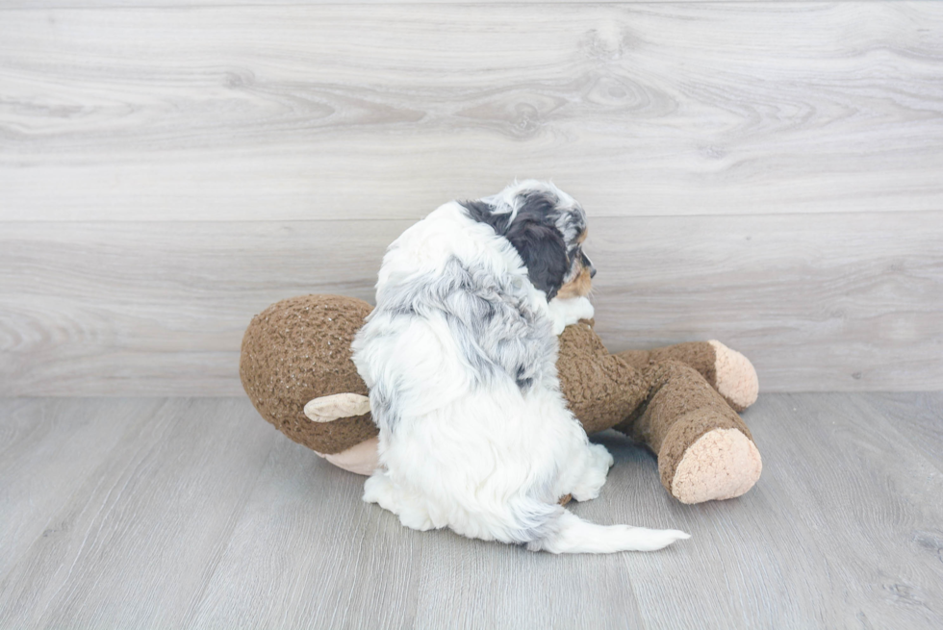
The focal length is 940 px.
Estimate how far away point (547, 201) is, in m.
0.705
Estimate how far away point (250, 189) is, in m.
0.857
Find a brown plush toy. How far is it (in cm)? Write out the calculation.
Position in the image: (590, 384)
Edges: (240, 365), (740, 418)
Size in the image = √((740 - 240)² + (418 - 365)²) = 503 px
Actual size ≈ 39.7 cm
Distance from the camera = focal length × actual size / size in the image = 940 × 39.7 / 503 = 74.2 cm
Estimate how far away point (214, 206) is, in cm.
86.4
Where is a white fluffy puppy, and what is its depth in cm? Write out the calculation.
Position in the image: (486, 377)
Edges: (466, 204), (506, 541)
Size in the image = √((506 - 466)² + (541 - 204)²) = 339 px
Actual size ≈ 24.5 cm
Distance from the camera = focal length × actual size / size in the image = 940 × 24.5 / 339 = 67.9 cm
